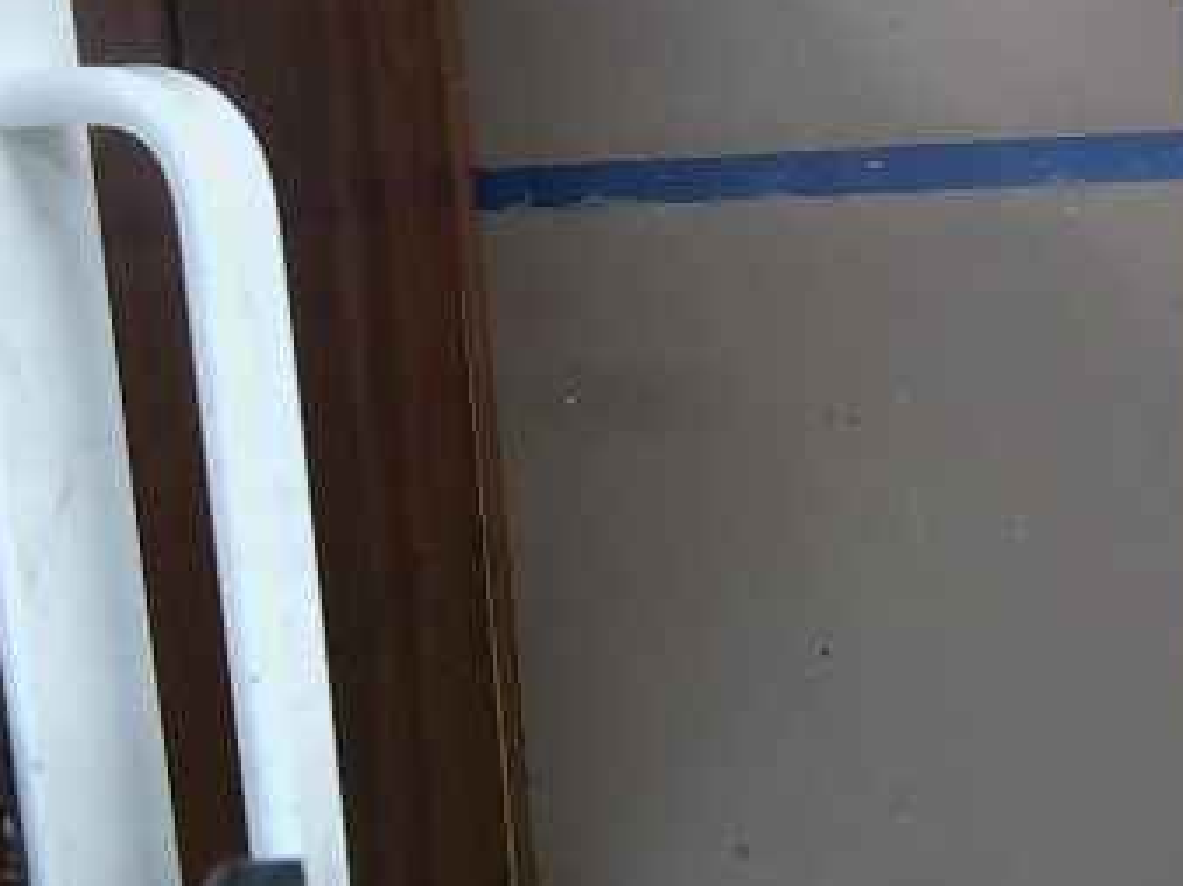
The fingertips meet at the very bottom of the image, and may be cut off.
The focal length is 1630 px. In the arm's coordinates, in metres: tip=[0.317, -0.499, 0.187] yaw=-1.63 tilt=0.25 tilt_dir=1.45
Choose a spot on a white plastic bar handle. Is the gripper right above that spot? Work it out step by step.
White plastic bar handle: pixel (15, 106)
Where the gripper would land: (963, 489)
Gap right in the image ~ -0.099 m
Gap up in the image ~ 0.079 m
Image right, in the arm's axes = (cos(yaw), sin(yaw)) = (cos(-1.63), sin(-1.63)) = (-0.059, -0.998)
Image up, in the arm's axes = (-sin(yaw), cos(yaw)) = (0.998, -0.059)
Move = gap right * image right + gap up * image up = -0.099 * (-0.059, -0.998) + 0.079 * (0.998, -0.059) = (0.085, 0.094) m
Goal = tip + move = (0.317, -0.499) + (0.085, 0.094) = (0.402, -0.405) m
Length of the move = sqrt(0.085**2 + 0.094**2) = 0.127 m
Lined up (within 0.02 m)? 0.127 >= 0.02, so no
